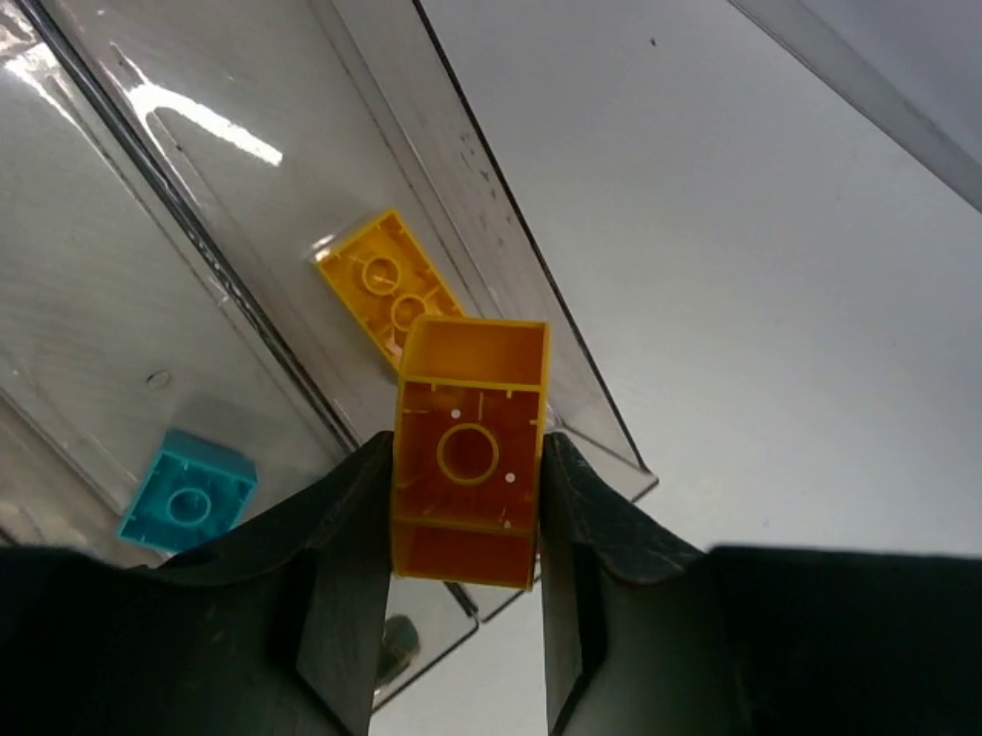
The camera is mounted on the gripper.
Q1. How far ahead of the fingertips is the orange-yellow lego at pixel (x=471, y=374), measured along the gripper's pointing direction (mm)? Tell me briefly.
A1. The orange-yellow lego at pixel (x=471, y=374) is 7 mm ahead.

